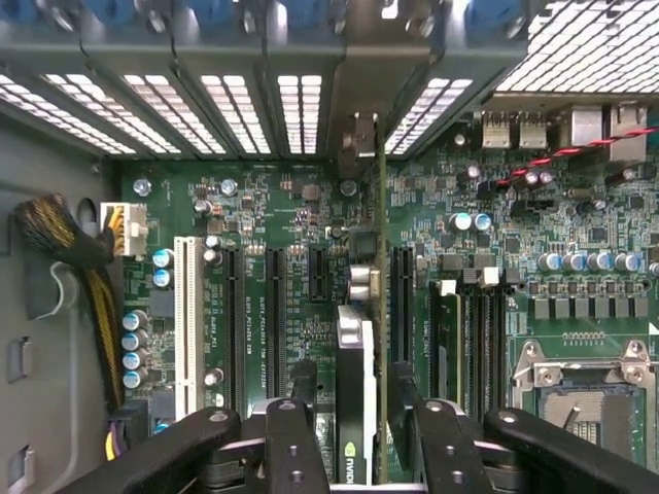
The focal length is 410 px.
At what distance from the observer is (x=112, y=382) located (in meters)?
0.190

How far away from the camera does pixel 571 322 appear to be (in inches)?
8.14

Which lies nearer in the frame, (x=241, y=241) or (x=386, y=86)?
(x=386, y=86)

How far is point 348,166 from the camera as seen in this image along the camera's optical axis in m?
0.175

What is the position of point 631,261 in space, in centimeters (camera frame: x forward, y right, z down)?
(20.1, 15.2, 0.5)

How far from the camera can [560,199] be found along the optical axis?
20.7 centimetres

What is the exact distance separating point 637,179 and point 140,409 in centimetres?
27.5

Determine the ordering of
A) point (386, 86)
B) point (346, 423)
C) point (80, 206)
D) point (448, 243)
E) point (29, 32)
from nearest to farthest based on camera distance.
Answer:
point (29, 32) < point (386, 86) < point (346, 423) < point (80, 206) < point (448, 243)

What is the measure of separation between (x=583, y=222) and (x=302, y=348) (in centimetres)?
15.8

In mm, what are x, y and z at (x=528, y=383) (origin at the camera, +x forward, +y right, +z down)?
(205, 102, 67)

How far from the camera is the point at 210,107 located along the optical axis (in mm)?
128

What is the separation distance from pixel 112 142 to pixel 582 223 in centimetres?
22.6

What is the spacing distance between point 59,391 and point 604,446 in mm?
257

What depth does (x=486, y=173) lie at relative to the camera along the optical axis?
0.204 metres

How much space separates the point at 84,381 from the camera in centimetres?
17.7

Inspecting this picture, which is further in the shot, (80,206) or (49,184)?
(80,206)

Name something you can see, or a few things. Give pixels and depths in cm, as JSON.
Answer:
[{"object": "motherboard", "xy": [269, 216], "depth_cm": 20.1}]

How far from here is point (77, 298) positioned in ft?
0.518
